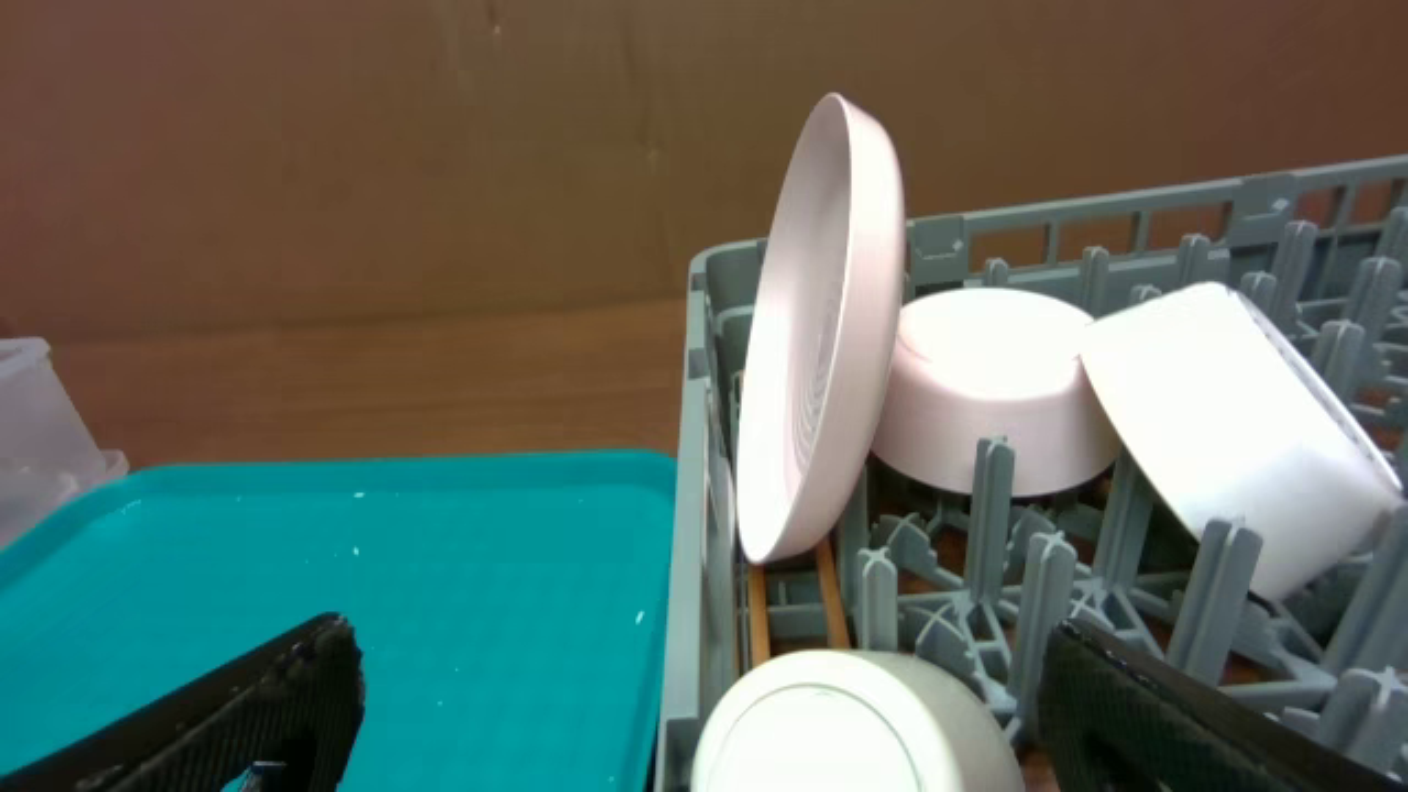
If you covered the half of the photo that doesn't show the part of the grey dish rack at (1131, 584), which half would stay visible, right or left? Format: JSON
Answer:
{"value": "right"}
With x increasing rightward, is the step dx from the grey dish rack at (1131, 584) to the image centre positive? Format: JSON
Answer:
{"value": "no"}
